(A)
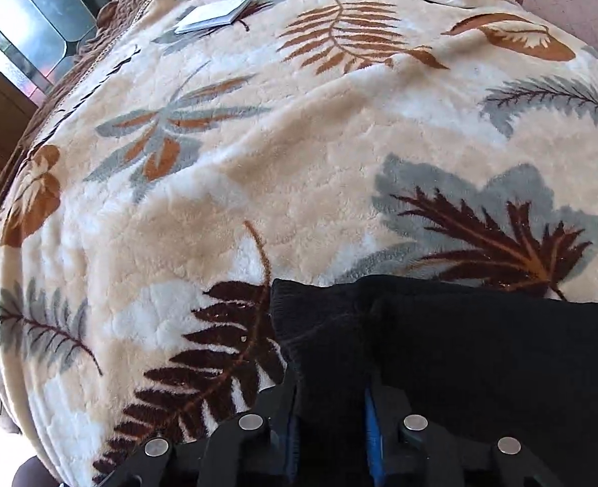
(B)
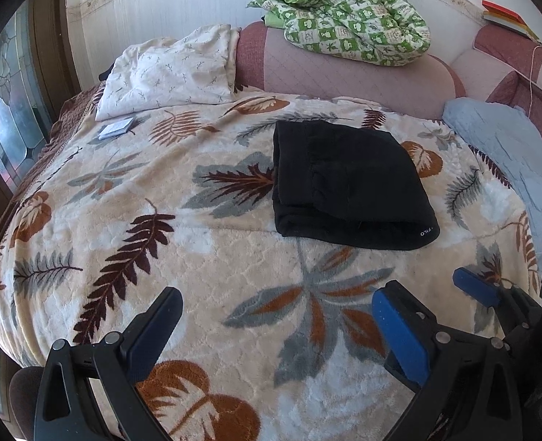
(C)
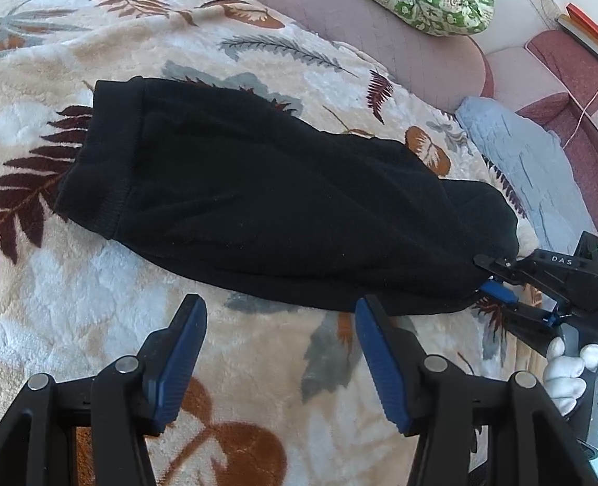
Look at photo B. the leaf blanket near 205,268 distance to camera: 21.2 cm
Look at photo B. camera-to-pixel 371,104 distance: 53.2 cm
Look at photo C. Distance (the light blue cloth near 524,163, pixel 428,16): 36.1 cm
